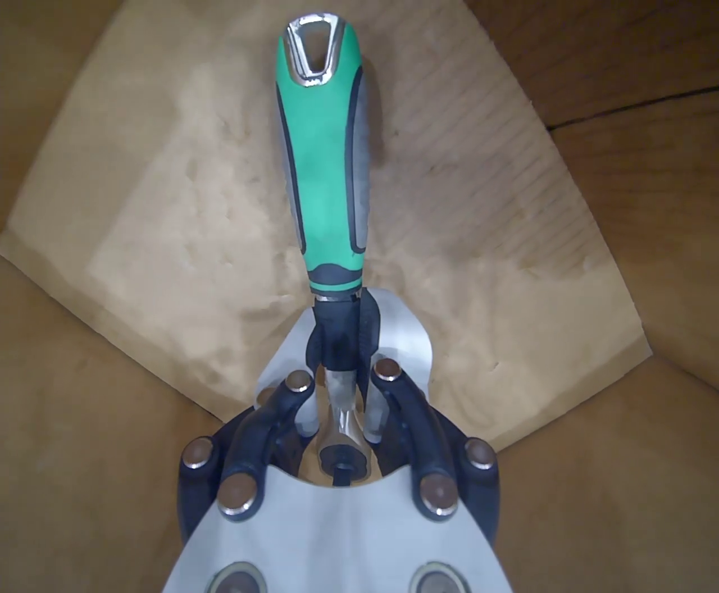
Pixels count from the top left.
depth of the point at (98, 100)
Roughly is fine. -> That's 12 cm.
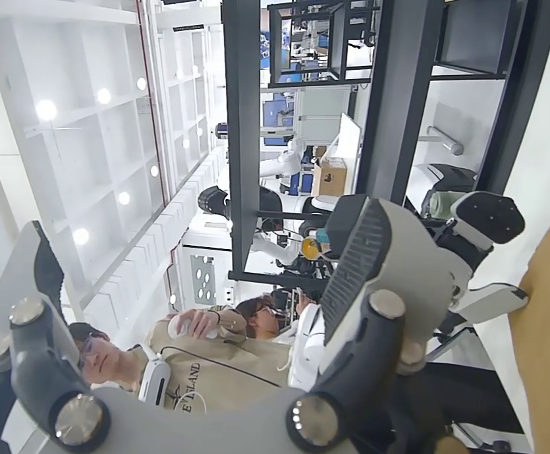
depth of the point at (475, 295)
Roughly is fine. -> That's 31 cm.
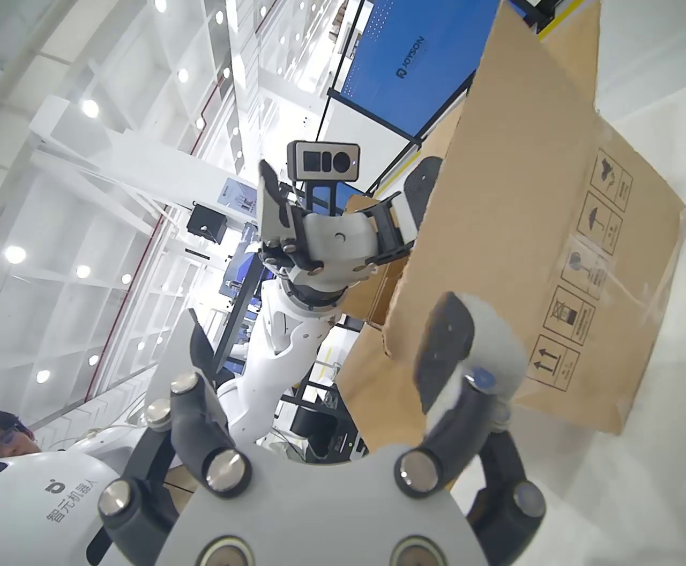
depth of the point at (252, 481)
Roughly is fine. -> That's 6 cm.
